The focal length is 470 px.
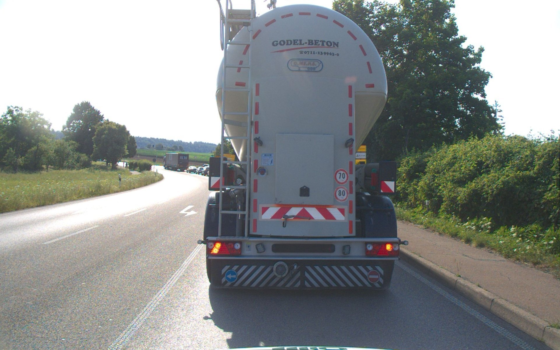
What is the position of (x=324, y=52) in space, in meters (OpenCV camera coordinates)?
(0.53, -1.49, 6.18)

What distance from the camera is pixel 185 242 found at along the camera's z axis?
34.1 ft

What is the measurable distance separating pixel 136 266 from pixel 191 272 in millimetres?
1019

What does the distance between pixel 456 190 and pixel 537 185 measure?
2.99 meters

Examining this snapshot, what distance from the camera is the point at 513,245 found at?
28.4ft

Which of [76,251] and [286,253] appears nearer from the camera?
[286,253]

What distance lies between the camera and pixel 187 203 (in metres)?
22.7

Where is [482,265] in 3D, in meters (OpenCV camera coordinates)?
(3.13, 1.41, 7.45)

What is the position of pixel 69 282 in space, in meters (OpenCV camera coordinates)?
(-2.94, 1.44, 6.45)

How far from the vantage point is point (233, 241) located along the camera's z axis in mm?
5830

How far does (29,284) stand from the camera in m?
6.26

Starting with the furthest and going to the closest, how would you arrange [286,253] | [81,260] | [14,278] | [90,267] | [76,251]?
[76,251]
[81,260]
[90,267]
[14,278]
[286,253]

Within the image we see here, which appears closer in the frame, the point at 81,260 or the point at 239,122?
the point at 239,122

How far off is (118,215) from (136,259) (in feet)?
27.5

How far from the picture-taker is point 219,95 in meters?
6.67

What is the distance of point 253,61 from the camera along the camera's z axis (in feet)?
20.1

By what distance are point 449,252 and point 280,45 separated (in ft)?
16.5

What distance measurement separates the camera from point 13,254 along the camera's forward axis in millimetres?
8368

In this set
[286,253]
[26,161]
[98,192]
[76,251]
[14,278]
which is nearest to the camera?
[286,253]

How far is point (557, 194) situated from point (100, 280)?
26.8 ft

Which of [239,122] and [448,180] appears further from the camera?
[448,180]

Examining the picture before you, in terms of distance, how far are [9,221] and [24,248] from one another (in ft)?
17.4

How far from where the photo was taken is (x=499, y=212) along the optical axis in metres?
10.8
